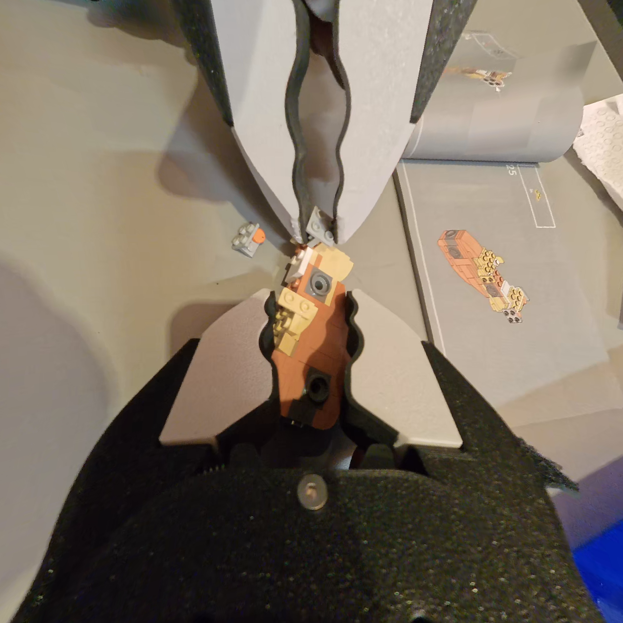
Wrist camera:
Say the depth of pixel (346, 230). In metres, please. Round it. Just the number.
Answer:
0.12
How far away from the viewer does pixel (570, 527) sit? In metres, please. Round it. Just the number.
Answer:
0.15
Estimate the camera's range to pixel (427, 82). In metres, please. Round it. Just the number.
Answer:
0.08
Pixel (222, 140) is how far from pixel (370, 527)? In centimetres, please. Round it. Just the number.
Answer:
21
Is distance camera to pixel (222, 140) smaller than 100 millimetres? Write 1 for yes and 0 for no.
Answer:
0
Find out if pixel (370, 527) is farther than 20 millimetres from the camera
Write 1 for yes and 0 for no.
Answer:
1
